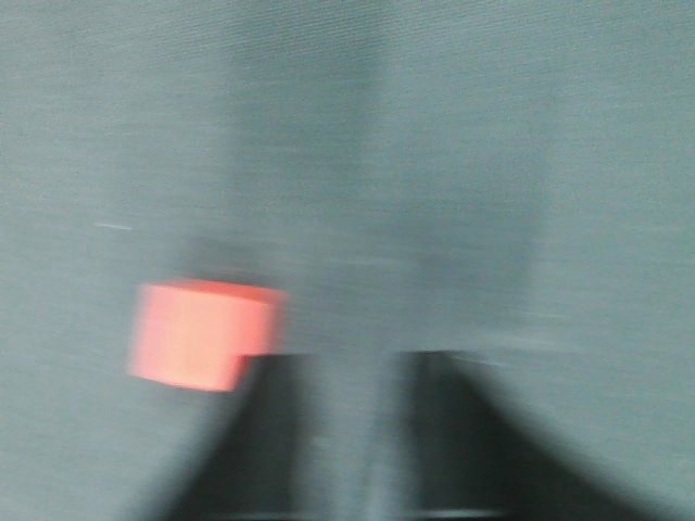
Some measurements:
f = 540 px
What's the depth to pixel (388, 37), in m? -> 0.215
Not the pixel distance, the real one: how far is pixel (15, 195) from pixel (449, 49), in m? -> 0.189
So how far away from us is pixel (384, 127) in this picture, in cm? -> 21.7
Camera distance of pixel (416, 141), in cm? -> 21.6
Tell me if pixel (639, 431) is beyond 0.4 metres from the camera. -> No.
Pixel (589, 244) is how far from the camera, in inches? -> 8.4
